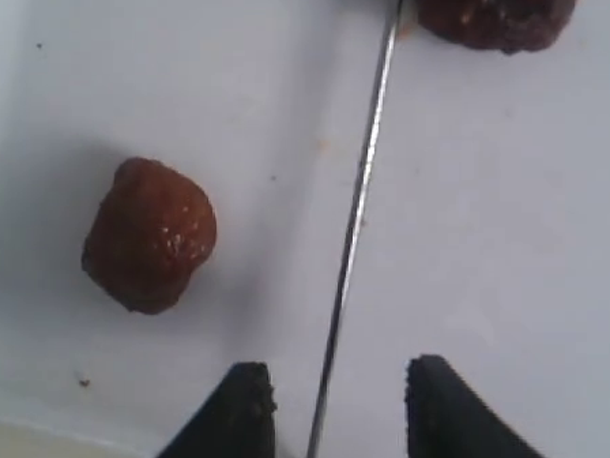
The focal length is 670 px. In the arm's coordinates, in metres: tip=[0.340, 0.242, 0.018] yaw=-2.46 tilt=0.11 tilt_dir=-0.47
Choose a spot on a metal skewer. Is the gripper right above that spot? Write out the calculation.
Metal skewer: pixel (390, 37)
Spot straight below the gripper: (339, 338)
Gap right in the picture: about 0.009 m
Gap up in the picture: about 0.065 m
Picture right, in the arm's axes = (cos(yaw), sin(yaw)) = (cos(-2.46), sin(-2.46)) = (-0.777, -0.630)
Picture up, in the arm's axes = (-sin(yaw), cos(yaw)) = (0.630, -0.777)
Move = gap right * picture right + gap up * picture up = 0.009 * (-0.777, -0.630) + 0.065 * (0.630, -0.777) = (0.034, -0.056) m
Target = tip + move = (0.340, 0.242) + (0.034, -0.056) = (0.374, 0.186) m
Length of the move = sqrt(0.034^2 + (-0.056)^2) = 0.066 m
Lined up (within 0.02 m)? 0.066 >= 0.02, so no
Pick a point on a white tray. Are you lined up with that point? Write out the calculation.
White tray: pixel (565, 239)
Spot straight below the gripper: (339, 338)
Gap right in the picture: about 0.048 m
Gap up in the picture: about 0.024 m
Picture right, in the arm's axes = (cos(yaw), sin(yaw)) = (cos(-2.46), sin(-2.46)) = (-0.777, -0.630)
Picture up, in the arm's axes = (-sin(yaw), cos(yaw)) = (0.630, -0.777)
Move = gap right * picture right + gap up * picture up = 0.048 * (-0.777, -0.630) + 0.024 * (0.630, -0.777) = (-0.022, -0.049) m
Target = tip + move = (0.340, 0.242) + (-0.022, -0.049) = (0.318, 0.193) m
Length of the move = sqrt((-0.022)^2 + (-0.049)^2) = 0.054 m
Lined up (within 0.02 m)? 0.054 >= 0.02, so no
